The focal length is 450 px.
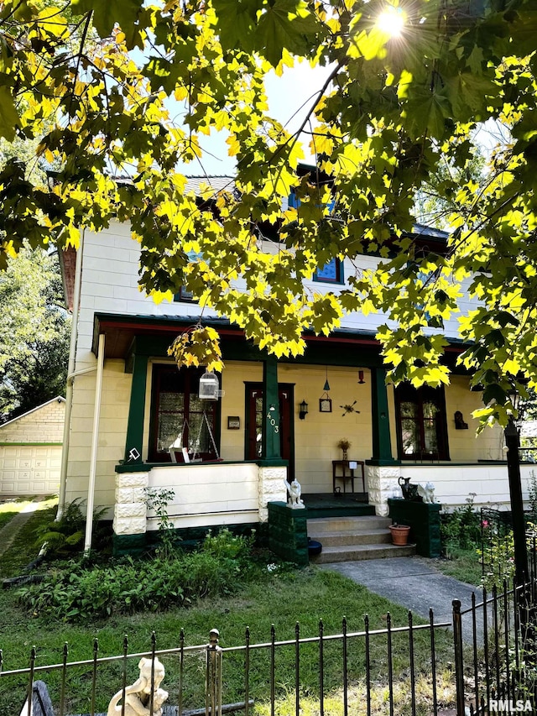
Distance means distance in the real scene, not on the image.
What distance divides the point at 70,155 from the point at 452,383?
10852 millimetres

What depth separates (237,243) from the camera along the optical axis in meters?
3.87

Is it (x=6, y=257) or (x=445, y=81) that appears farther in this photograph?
(x=6, y=257)

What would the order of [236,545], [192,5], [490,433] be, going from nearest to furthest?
1. [192,5]
2. [236,545]
3. [490,433]

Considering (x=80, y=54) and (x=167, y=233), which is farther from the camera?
(x=167, y=233)

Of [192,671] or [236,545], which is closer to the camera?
[192,671]

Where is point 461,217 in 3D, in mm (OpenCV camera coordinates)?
(1772, -1284, 4137)

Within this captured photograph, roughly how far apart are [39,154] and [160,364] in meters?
6.46

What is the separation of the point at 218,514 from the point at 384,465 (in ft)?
10.2

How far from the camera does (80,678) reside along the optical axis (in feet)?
11.7

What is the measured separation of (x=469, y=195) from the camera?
4.24m

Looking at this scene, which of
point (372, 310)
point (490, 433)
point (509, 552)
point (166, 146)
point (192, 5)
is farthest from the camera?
point (490, 433)

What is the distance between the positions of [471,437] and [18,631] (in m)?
10.7

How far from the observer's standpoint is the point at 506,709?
2.84 m

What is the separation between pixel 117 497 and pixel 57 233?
4.74 m

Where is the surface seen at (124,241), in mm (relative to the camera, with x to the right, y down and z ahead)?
(-2945, -2387, 9242)

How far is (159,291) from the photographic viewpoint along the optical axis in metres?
3.49

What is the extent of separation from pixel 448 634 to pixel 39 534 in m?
6.60

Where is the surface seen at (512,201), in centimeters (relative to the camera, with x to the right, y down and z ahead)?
(178, -114, 330)

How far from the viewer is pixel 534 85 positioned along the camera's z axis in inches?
109

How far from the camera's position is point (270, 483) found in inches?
297

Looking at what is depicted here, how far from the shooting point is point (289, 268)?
12.5 ft

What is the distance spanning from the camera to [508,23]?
1518 mm
